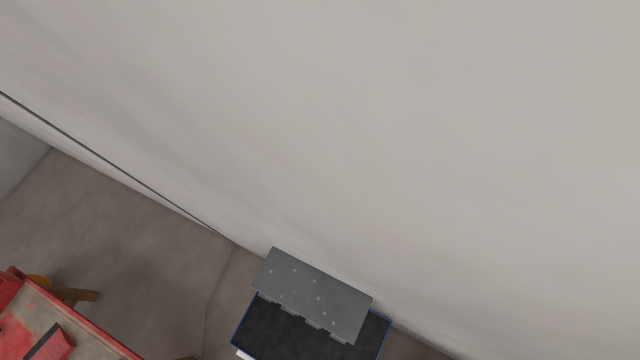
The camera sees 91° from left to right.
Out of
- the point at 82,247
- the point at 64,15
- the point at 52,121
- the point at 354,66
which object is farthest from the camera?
the point at 82,247

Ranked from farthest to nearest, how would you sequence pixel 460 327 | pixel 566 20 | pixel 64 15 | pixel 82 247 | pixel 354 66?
pixel 82 247 > pixel 460 327 > pixel 64 15 > pixel 354 66 > pixel 566 20

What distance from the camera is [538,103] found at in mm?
111

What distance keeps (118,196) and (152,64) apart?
3.401 metres

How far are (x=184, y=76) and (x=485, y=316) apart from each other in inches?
19.76

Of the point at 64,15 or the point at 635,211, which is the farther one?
the point at 64,15

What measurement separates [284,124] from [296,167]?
7.3 cm

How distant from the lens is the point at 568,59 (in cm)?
9.4

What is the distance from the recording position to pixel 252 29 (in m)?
0.150

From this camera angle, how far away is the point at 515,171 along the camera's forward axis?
0.149m

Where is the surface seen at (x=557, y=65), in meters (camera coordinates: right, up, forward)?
(0.072, 0.035, 0.097)

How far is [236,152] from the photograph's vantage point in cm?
34.0

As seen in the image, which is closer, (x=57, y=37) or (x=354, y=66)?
(x=354, y=66)

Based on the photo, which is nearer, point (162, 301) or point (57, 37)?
point (57, 37)

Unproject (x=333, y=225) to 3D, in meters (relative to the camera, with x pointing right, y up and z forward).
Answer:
(0.018, -0.060, 0.422)

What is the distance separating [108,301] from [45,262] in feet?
2.572

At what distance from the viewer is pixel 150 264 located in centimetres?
278.7

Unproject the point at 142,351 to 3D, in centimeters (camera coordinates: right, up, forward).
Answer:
(-140.2, -135.4, 250.8)

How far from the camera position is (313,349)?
1.543 metres

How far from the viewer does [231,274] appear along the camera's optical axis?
8.805 ft

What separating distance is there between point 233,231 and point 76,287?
2.229m

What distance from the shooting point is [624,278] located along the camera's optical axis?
0.614 ft

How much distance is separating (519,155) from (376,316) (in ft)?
5.261
